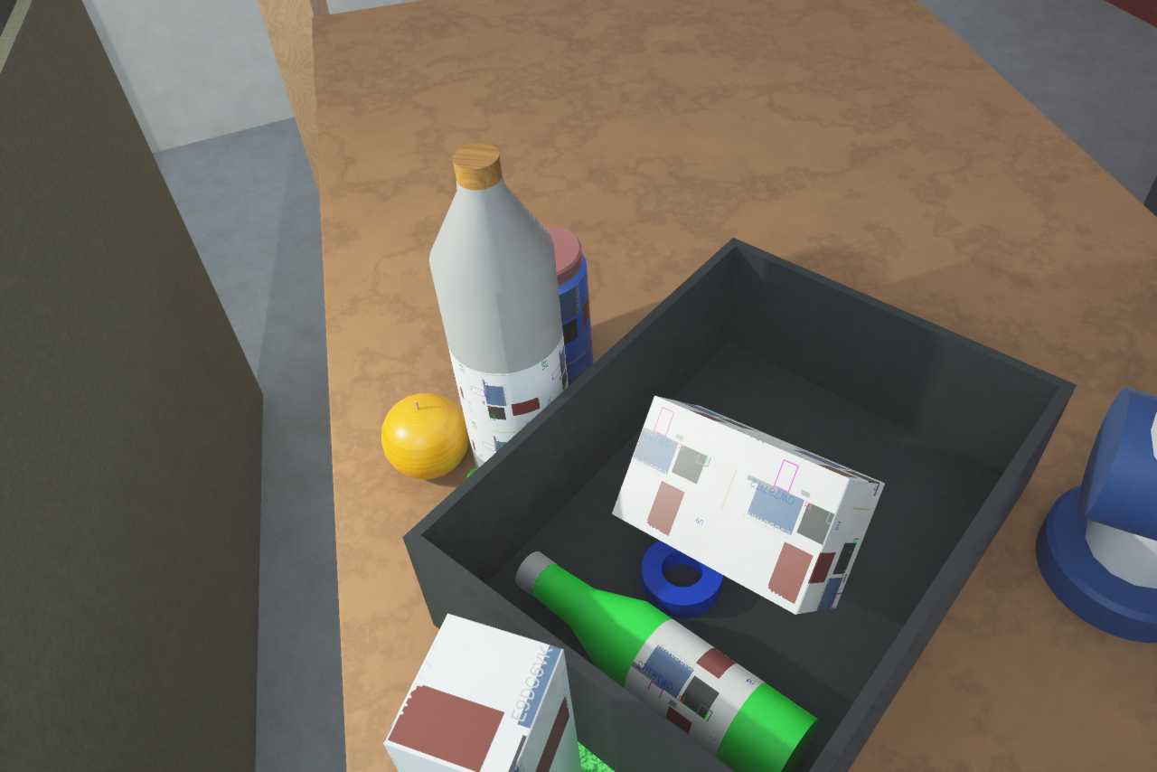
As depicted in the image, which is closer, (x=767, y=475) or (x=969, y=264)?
(x=767, y=475)

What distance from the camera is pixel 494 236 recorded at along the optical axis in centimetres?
60.5

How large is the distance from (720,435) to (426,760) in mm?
306

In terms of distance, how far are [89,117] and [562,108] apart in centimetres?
67.7

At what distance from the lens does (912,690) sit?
25.68 inches

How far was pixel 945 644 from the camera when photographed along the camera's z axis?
674 mm

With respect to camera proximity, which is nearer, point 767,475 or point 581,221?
point 767,475

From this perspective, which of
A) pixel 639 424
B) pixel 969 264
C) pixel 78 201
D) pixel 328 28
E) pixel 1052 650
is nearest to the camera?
pixel 1052 650

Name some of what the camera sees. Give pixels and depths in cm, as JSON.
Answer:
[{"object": "box", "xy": [747, 504], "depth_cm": 63.3}]

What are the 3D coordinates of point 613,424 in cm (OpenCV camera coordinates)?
(2.9, 3.3, 78.0)

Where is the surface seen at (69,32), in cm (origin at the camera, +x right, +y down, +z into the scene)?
(-71.5, -49.7, 129.3)

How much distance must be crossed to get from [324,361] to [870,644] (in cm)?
161.7

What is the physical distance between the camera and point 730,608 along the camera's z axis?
701 mm

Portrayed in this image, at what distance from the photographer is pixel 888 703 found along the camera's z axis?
0.635 metres

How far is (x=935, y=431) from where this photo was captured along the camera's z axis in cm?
78.8

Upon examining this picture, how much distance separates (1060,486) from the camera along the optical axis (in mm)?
762

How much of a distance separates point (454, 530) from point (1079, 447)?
0.537m

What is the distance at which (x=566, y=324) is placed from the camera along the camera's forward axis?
2.601 feet
